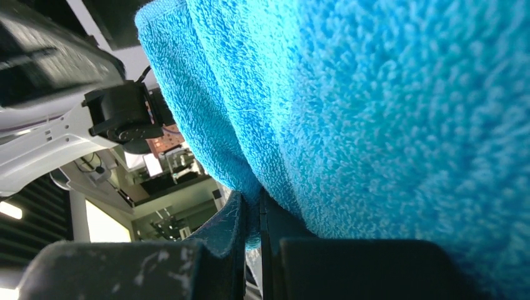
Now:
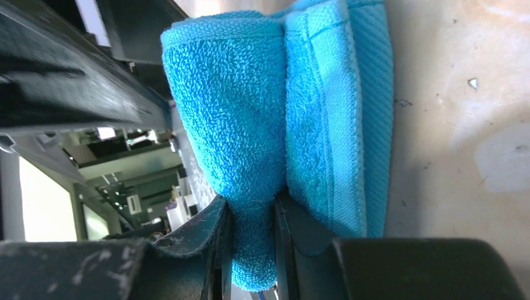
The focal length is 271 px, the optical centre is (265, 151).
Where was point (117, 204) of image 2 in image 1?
[171, 238]
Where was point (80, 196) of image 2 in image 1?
[138, 232]
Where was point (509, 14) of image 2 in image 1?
out of view
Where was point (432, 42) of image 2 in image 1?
out of view
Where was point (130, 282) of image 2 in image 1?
on the gripper
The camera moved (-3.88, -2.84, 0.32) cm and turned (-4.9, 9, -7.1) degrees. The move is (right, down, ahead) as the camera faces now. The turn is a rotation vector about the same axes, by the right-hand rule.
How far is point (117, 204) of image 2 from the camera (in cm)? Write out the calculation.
In image 1: (171, 238)
Lens distortion: small
Without the rotation = (171, 238) rotated by (4.9, -9, 7.1) degrees = (114, 203)
Disparity in x = 114 - 117 = -3 px, too small to triangulate
Depth ≈ 408.5 cm
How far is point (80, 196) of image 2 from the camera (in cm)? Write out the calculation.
In image 1: (138, 232)
Lens distortion: small
Without the rotation = (138, 232) rotated by (4.9, -9, 7.1) degrees = (76, 194)
Disparity in x = 76 - 80 = -4 px, too small to triangulate
Depth ≈ 398.8 cm
